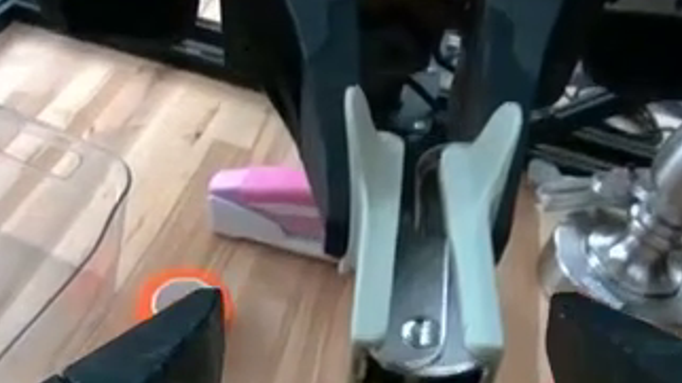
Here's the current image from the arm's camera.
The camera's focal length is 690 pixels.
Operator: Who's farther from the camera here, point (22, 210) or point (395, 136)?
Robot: point (22, 210)
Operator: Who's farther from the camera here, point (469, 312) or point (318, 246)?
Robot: point (318, 246)
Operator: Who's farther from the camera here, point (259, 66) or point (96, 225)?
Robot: point (96, 225)
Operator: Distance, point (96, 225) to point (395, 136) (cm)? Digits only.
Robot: 43.0
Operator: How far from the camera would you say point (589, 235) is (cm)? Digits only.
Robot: 55.2
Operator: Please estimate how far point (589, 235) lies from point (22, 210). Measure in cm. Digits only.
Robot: 43.9
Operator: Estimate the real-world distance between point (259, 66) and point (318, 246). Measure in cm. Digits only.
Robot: 35.3
